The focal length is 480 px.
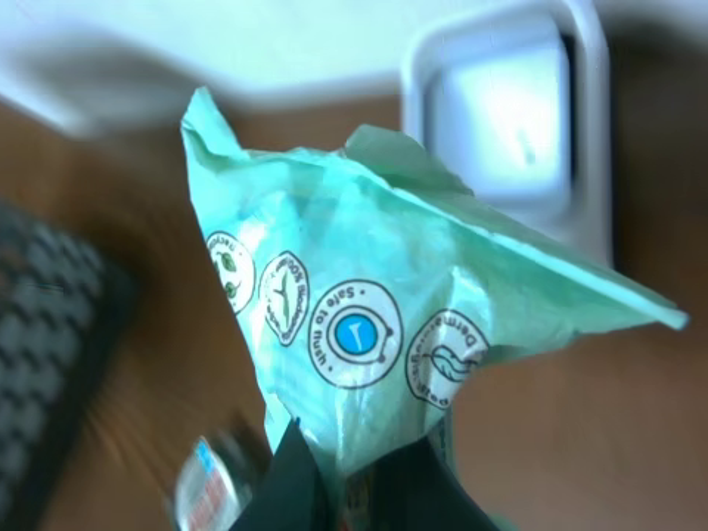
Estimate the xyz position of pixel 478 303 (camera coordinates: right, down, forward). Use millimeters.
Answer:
(19, 6, 75)

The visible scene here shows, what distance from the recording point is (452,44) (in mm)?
223

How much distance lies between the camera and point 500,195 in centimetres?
21.0

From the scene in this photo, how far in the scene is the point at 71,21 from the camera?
17.11 inches

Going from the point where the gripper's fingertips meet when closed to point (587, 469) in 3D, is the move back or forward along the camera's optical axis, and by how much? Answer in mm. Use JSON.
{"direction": "forward", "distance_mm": 122}

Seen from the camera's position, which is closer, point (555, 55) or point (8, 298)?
point (555, 55)

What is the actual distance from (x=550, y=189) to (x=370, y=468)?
0.160 metres

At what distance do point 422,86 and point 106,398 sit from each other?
40.8 centimetres

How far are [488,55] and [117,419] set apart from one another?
42.3 centimetres

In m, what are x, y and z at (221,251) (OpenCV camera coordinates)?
(-0.024, -0.003, 0.088)

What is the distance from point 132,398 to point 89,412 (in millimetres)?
63

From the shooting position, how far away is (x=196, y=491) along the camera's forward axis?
313mm

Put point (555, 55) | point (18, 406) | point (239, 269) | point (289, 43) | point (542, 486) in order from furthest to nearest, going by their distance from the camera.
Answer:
point (18, 406), point (289, 43), point (542, 486), point (555, 55), point (239, 269)

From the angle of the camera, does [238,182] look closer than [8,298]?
Yes

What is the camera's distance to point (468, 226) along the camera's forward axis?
0.256ft

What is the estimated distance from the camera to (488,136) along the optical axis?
0.700 ft

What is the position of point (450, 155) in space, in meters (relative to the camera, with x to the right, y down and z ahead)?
(0.045, -0.051, 0.224)

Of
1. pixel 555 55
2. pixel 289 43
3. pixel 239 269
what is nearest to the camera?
pixel 239 269

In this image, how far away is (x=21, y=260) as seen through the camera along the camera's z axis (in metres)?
0.383

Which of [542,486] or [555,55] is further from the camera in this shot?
[542,486]

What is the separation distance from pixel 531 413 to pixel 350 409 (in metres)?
0.194

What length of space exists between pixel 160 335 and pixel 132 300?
0.218 ft

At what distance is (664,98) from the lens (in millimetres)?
250

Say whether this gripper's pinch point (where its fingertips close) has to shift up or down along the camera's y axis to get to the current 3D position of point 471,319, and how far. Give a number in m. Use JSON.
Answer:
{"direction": "up", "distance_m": 0.026}

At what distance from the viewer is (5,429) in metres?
0.396

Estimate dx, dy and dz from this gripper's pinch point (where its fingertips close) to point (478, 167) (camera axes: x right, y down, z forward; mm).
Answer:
(58, -78, 121)

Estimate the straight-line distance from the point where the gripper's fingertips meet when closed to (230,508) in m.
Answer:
0.240
